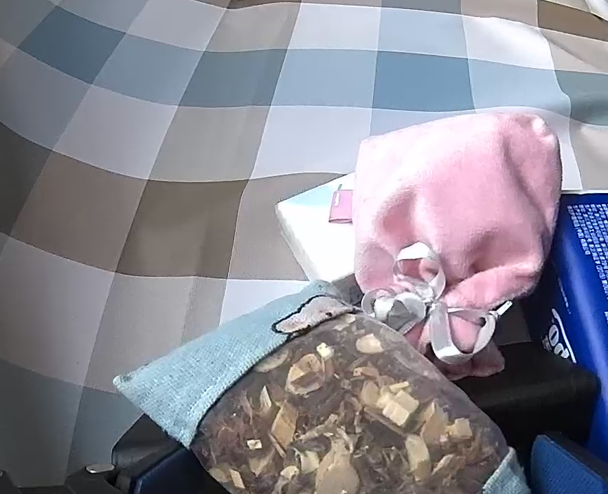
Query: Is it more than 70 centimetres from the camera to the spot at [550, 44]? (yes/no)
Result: No
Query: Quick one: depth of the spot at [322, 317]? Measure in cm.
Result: 14.5
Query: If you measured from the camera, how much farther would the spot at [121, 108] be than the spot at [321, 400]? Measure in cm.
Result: 18.8
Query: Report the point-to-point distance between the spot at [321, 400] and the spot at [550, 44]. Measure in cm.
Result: 33.4
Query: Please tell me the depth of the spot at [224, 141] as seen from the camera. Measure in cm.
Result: 30.1
